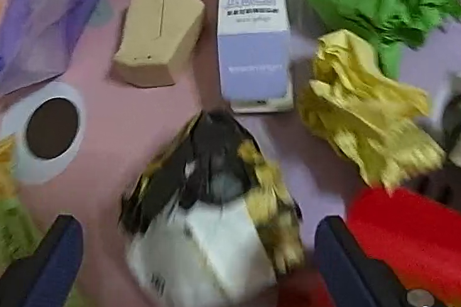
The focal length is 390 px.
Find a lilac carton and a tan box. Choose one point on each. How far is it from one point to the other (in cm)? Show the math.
Lilac carton: at (254, 19), depth ≈ 18.3 cm
Tan box: at (160, 38), depth ≈ 20.6 cm
Offset in the image plane ≈ 4.8 cm
Depth offset = 20.6 − 18.3 = 2.3 cm
Distance = √(offset in the image plane² + depth offset²) = √(4.8² + 2.3²) = 5.3 cm
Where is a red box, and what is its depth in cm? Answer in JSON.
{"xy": [417, 245], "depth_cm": 14.7}
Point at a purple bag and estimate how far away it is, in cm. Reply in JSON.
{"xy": [47, 13], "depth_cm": 19.5}
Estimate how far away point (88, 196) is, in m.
0.203
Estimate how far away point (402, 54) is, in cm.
19.8
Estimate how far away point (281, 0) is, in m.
0.186
